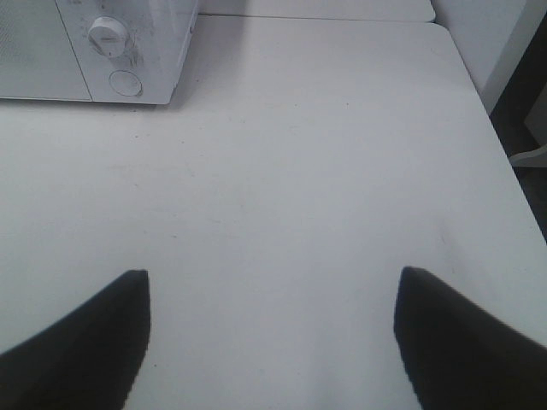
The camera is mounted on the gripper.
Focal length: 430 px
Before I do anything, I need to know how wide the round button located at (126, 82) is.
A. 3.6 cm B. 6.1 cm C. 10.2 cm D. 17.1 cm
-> A. 3.6 cm
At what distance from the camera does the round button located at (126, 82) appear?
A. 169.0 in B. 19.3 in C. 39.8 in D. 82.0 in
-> B. 19.3 in
